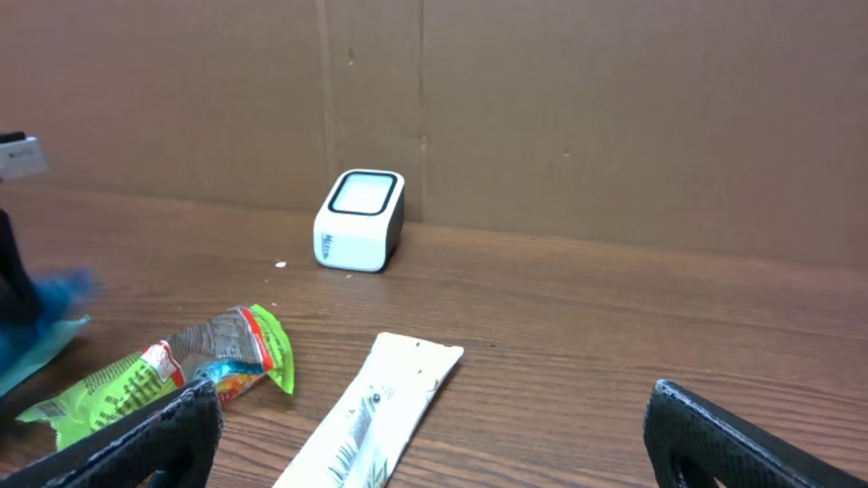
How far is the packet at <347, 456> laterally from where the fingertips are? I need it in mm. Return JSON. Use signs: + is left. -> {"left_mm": 46}
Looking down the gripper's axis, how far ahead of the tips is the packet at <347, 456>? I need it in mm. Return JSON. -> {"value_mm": 98}
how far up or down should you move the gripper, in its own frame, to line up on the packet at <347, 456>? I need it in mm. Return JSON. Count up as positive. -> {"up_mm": -136}
